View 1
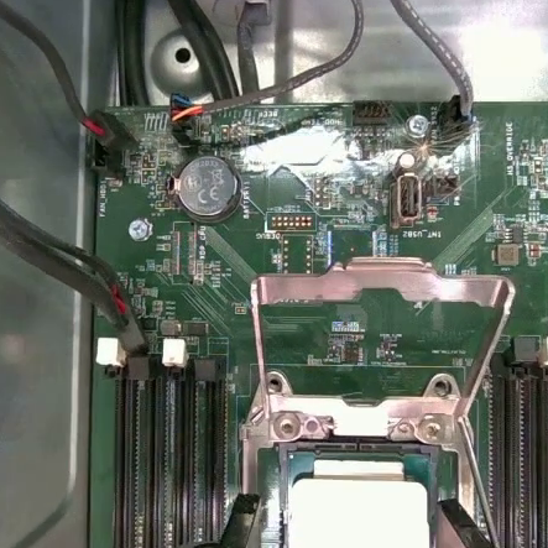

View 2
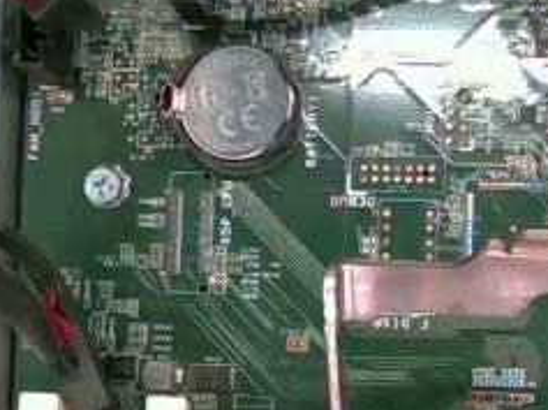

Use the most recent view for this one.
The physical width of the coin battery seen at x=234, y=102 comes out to 2.3 cm.
